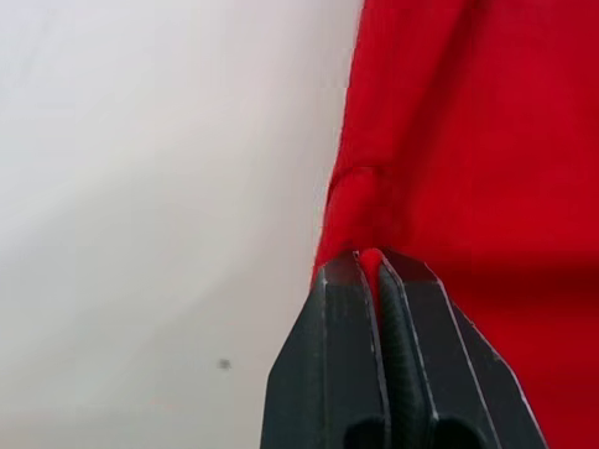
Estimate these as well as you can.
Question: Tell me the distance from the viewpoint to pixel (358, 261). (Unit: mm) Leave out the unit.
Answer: 83

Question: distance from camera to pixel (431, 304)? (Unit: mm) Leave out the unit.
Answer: 69

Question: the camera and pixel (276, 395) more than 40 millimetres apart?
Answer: Yes

